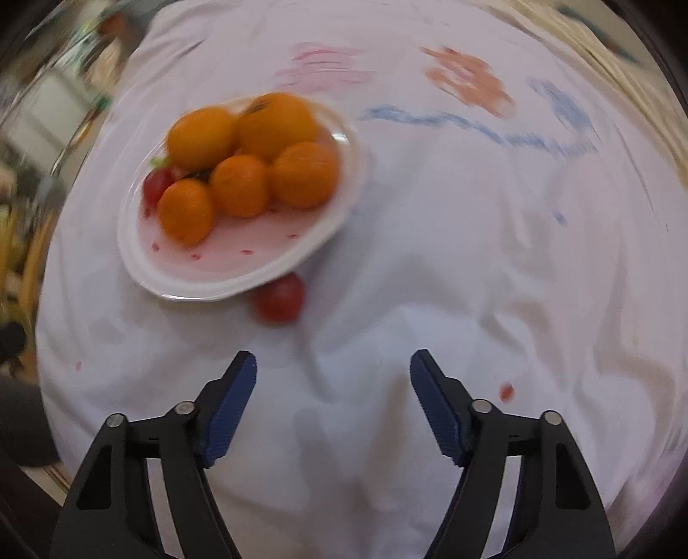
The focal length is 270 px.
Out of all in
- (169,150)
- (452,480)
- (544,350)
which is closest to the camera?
(452,480)

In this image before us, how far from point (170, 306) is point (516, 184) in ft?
0.91

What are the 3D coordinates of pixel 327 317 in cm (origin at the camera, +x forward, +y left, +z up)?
(14.8, 0.4, -1.8)

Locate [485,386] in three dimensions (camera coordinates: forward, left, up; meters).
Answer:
(0.124, -0.086, -0.057)

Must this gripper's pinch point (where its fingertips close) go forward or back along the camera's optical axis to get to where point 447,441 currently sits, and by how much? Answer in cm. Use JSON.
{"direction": "back", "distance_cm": 5.9}

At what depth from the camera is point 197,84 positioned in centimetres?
22.2

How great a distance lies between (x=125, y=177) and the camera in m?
0.19

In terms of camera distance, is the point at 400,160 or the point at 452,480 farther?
the point at 400,160

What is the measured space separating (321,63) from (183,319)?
295 mm

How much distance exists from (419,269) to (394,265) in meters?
0.01

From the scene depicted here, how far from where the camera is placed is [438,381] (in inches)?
3.48

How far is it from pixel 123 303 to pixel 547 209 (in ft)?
1.12

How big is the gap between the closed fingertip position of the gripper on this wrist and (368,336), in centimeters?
2.5

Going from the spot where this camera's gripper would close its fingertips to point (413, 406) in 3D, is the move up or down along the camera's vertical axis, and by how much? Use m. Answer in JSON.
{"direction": "down", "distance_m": 0.027}

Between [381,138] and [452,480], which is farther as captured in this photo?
[381,138]

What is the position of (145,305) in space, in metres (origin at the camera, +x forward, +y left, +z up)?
(0.160, 0.139, -0.014)

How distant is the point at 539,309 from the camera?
0.14 m

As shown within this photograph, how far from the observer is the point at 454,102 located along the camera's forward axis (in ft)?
0.62

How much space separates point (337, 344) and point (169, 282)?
11.2cm

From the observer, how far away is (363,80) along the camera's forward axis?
0.675 feet

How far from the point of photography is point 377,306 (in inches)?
5.82

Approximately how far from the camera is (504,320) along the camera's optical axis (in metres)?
0.14

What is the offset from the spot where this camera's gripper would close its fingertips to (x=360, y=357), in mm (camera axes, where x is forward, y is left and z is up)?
(11, -13, -2)

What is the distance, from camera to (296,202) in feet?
0.52

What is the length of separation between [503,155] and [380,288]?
164 mm

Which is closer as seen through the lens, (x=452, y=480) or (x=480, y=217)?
(x=452, y=480)

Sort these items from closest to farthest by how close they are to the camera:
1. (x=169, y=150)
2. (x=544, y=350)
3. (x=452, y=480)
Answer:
(x=452, y=480) < (x=544, y=350) < (x=169, y=150)
